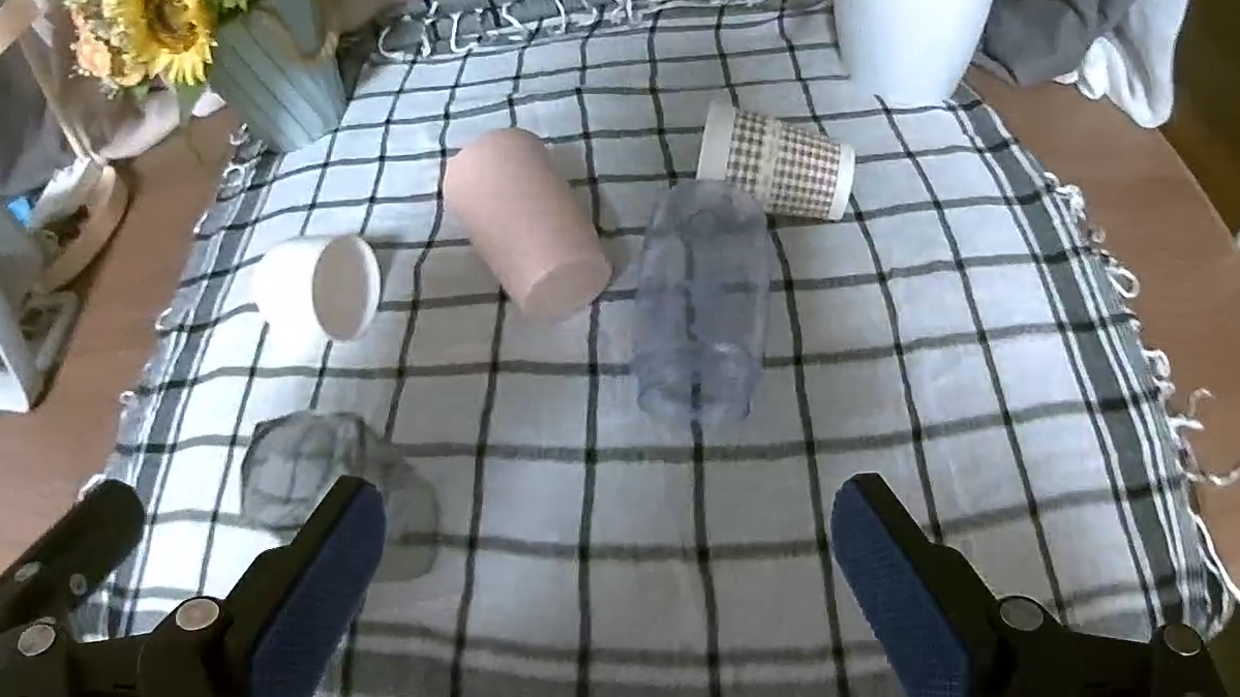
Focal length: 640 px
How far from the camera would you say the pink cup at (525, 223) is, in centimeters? 35.6 centimeters.
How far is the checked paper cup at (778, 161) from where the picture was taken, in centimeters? 36.7 centimeters.
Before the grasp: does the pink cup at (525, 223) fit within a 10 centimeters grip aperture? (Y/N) Y.
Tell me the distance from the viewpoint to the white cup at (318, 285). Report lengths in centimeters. 35.8 centimeters.
